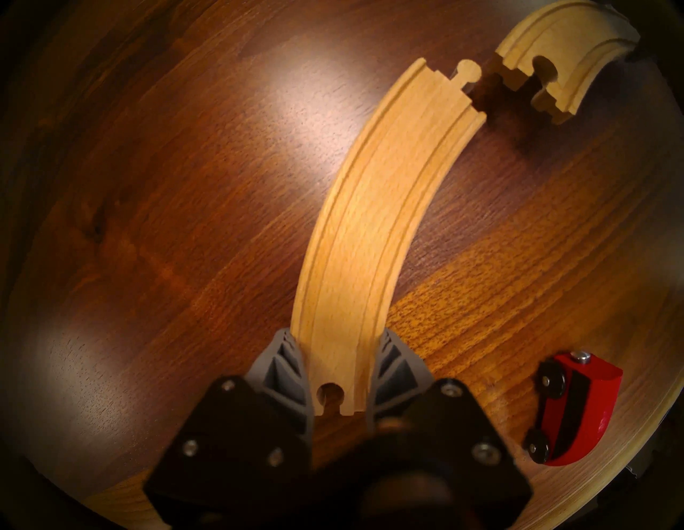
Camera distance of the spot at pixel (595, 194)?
0.114 metres

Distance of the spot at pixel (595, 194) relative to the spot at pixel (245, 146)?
0.181 metres

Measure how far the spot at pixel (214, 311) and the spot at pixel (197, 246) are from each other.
0.033 metres

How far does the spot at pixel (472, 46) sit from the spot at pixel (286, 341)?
0.167 metres

